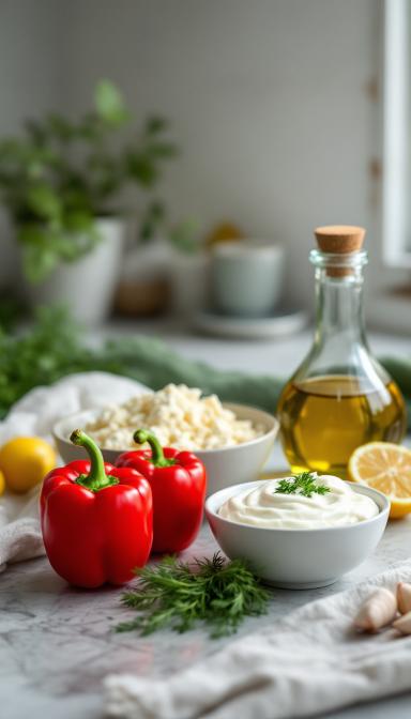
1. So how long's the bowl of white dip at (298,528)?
~0.4 feet.
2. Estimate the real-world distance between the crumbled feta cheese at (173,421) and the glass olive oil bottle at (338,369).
~0.5 feet.
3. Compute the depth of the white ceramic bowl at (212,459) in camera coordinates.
~4.0 feet.
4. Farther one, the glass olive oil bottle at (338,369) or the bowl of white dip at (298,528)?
The glass olive oil bottle.
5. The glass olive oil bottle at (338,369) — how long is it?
~0.7 feet.
